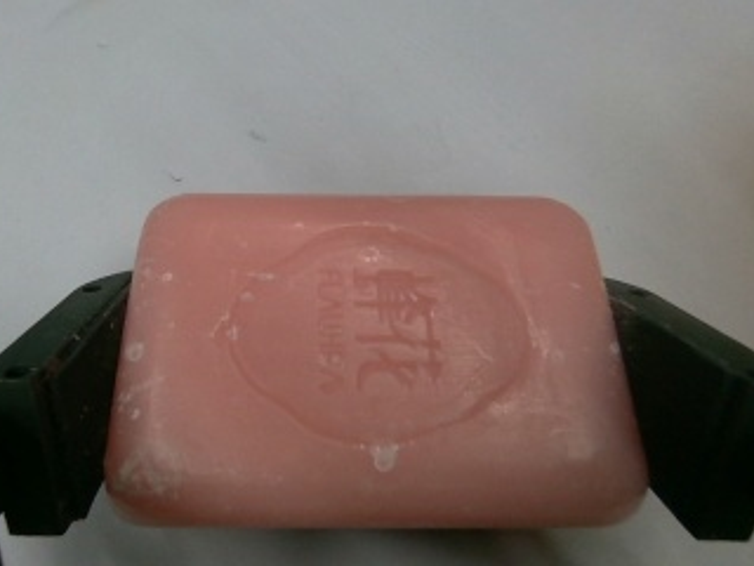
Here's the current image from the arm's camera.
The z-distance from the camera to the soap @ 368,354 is 2.8 inches.
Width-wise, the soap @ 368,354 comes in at 1.9 inches.
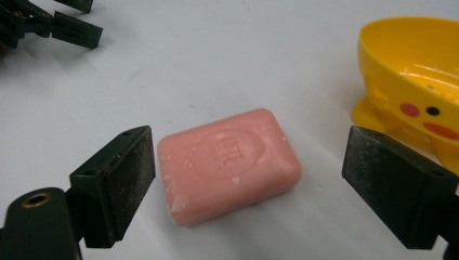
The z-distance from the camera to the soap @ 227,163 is 5.2 inches.
